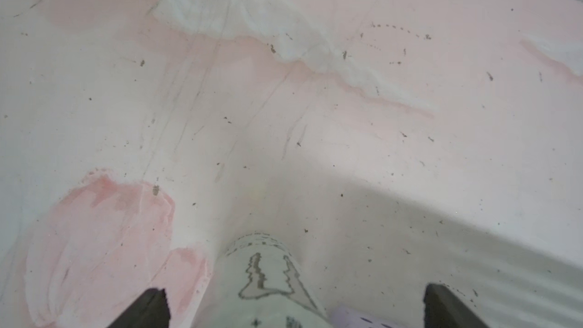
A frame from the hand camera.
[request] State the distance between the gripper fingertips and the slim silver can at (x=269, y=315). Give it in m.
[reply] 0.012m
